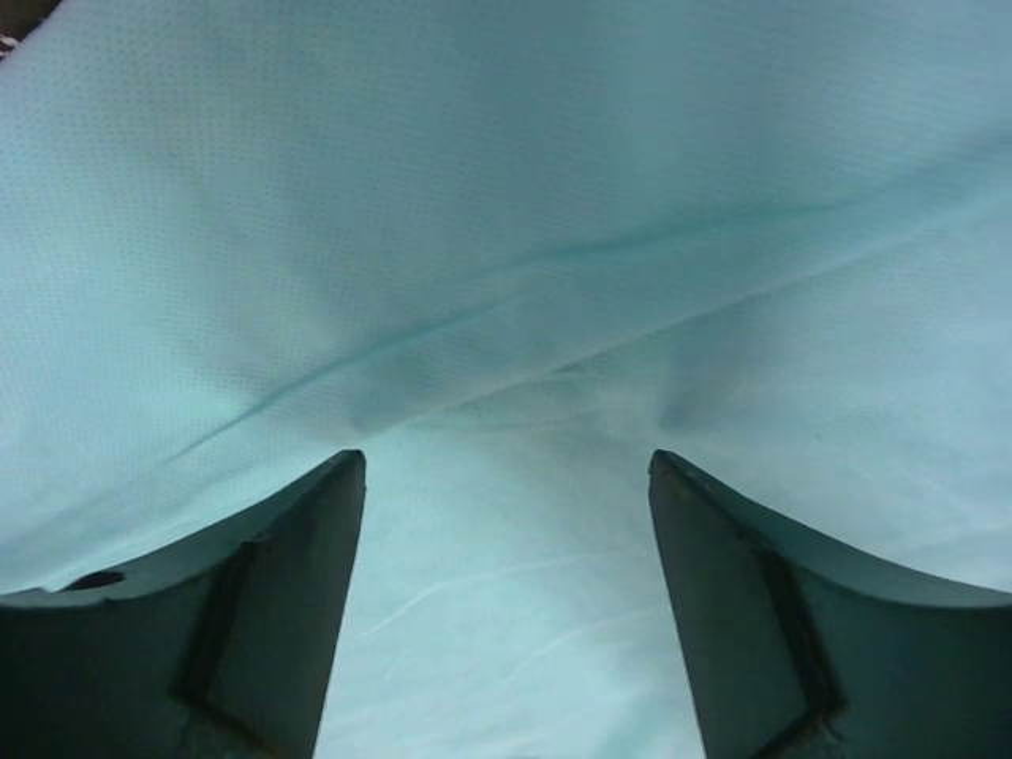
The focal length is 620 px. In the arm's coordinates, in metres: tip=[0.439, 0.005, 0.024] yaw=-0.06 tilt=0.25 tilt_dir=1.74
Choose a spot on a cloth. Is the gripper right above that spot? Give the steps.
Cloth: at (508, 249)
Where the gripper would land: (508, 427)
Error right in the image ≈ 0.001 m
Error up in the image ≈ 0.050 m
Image right, in the arm's axes = (cos(yaw), sin(yaw)) = (cos(-0.06), sin(-0.06)) = (0.998, -0.060)
Image up, in the arm's axes = (-sin(yaw), cos(yaw)) = (0.060, 0.998)
Move = error right · image right + error up · image up = 0.001 · (0.998, -0.060) + 0.050 · (0.060, 0.998) = (0.004, 0.050) m
Goal = tip + move = (0.439, 0.005) + (0.004, 0.050) = (0.443, 0.055) m
Length of the move = √(0.004² + 0.050²) = 0.050 m
Lined up (within 0.02 m)? 0.050 ≥ 0.02, so no
